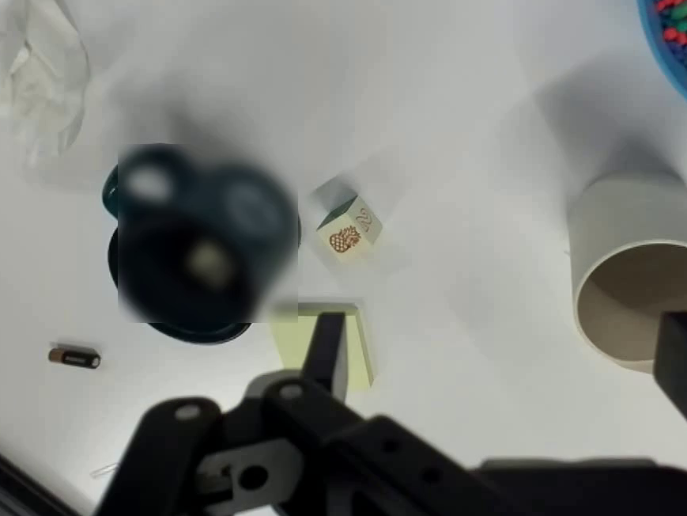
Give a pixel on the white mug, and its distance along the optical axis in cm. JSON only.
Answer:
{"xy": [626, 213], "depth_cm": 29.9}

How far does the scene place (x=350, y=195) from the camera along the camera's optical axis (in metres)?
0.417

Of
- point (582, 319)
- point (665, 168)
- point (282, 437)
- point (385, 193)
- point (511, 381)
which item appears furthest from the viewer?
point (511, 381)

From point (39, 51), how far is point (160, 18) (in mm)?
92

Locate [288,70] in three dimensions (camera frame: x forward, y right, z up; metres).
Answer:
(0.382, -0.035, 0.122)

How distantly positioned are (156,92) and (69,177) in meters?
0.122

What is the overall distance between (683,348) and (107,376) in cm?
58.3

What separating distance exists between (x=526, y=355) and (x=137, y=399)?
1.313 feet

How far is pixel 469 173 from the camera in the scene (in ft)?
1.246

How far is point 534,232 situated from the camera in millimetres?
388

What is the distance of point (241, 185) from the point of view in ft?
1.306

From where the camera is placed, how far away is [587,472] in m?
0.091

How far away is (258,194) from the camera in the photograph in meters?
0.403

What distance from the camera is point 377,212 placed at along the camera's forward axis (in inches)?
16.37

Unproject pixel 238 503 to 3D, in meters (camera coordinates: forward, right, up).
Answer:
(0.116, -0.020, -0.048)

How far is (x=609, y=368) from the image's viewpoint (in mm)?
430

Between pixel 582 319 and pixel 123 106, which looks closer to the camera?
pixel 582 319

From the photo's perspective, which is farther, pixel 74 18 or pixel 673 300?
pixel 74 18
